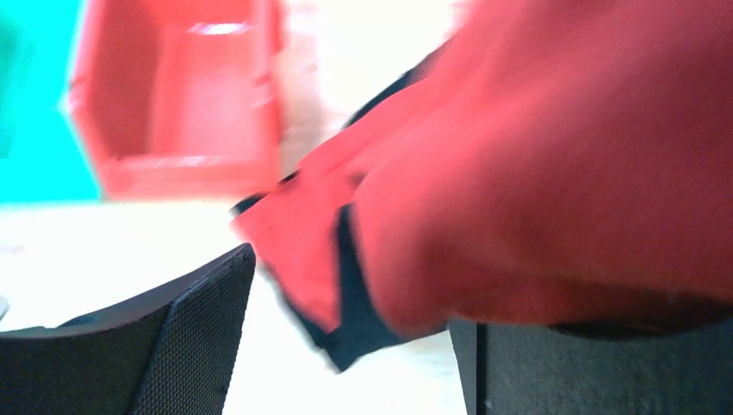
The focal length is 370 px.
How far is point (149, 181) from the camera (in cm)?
25.2
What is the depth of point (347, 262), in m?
0.236
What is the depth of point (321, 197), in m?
0.269
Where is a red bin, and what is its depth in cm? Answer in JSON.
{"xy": [174, 108], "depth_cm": 30.6}
